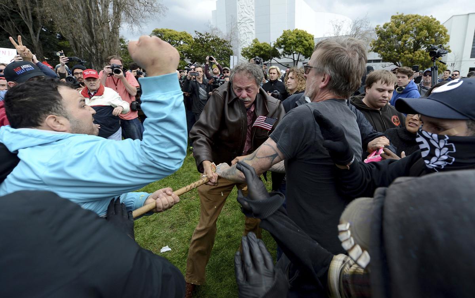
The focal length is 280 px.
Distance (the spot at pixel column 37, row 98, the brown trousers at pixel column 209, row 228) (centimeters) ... 111.9
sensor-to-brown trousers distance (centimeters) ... 170.0
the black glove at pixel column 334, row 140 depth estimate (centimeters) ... 105.1
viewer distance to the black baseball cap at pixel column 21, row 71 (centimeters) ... 187.8
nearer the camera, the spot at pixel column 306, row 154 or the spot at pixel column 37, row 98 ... spot at pixel column 37, row 98
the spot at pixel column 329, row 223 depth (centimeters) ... 113.5
